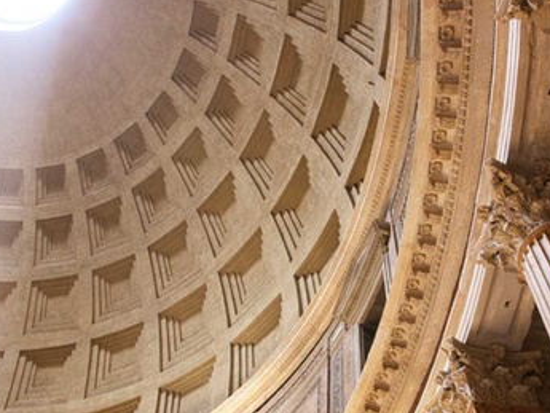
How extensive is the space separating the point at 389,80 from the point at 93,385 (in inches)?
459

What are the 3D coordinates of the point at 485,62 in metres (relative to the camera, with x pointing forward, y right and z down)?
(7.67, 2.45, -1.65)

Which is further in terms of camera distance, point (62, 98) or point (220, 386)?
point (62, 98)

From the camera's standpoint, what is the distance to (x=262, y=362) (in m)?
14.7

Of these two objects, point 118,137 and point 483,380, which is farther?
point 118,137

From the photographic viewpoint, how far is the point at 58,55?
67.7 ft

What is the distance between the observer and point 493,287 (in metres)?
7.08

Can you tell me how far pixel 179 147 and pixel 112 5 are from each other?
179 inches

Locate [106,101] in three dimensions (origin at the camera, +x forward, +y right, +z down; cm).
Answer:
(2032, -495, -307)

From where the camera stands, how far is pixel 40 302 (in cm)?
1999

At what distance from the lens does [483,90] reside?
7.70 metres

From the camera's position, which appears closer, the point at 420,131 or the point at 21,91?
the point at 420,131

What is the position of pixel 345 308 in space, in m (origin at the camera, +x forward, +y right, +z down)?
(11.71, 1.26, 1.83)

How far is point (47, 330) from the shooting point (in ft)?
63.5

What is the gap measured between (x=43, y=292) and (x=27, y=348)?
1798 millimetres

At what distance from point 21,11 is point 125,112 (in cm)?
532

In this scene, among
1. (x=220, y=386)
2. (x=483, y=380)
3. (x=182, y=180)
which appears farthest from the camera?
(x=182, y=180)

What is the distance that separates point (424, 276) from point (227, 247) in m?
9.36

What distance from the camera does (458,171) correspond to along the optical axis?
796 centimetres

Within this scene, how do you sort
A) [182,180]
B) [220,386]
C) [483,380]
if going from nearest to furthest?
1. [483,380]
2. [220,386]
3. [182,180]

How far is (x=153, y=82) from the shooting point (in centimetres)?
1952

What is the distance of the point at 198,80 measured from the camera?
1872cm

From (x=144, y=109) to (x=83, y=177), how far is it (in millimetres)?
2994
